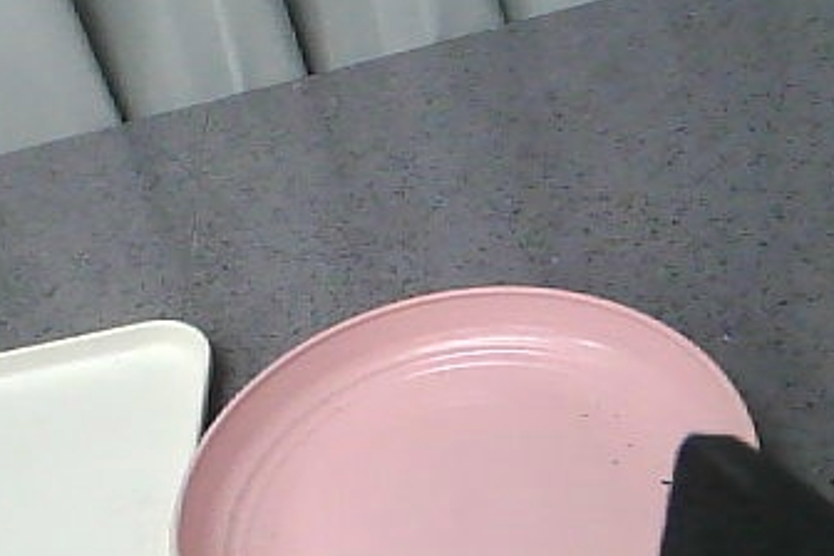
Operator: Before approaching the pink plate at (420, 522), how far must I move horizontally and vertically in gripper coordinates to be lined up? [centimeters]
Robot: Move 5.0 centimeters to the right and 18.5 centimeters down.
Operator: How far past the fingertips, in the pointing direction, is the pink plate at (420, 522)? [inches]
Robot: I'd say 10.4 inches.
